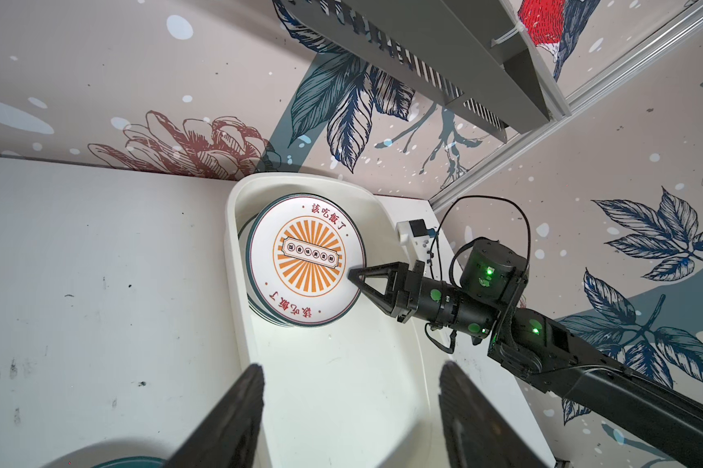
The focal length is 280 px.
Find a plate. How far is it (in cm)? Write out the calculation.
Position in the image: (305, 244)
Edges: (292, 324), (317, 195)
Span in pixels = sqrt((317 - 292)**2 + (324 - 195)**2) = 131 px
Actual span ~ 18.1 cm
Distance = focal length * actual span / span in pixels = 280 * 18.1 / 131 = 38.7 cm
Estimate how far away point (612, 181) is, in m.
0.635
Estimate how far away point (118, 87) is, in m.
0.307
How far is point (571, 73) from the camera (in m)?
0.606
